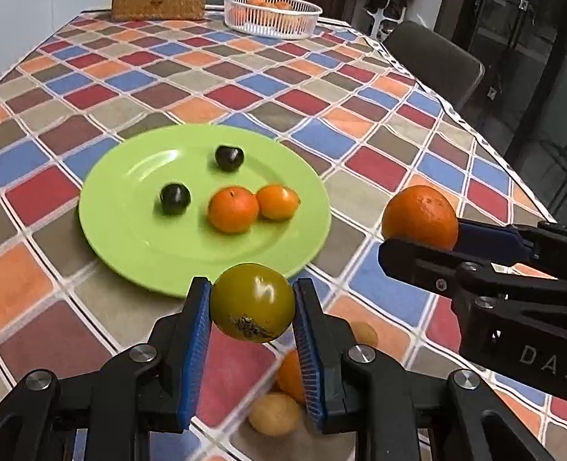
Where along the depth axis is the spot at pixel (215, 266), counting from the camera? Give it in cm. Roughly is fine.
26cm

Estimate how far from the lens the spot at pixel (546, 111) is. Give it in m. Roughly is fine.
1.12m

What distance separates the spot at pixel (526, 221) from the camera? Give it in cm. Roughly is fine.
40cm

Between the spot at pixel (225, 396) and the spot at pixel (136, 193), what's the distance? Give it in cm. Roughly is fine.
19cm

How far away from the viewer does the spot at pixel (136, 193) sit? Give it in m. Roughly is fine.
0.30m

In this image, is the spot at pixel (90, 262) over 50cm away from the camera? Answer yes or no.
no

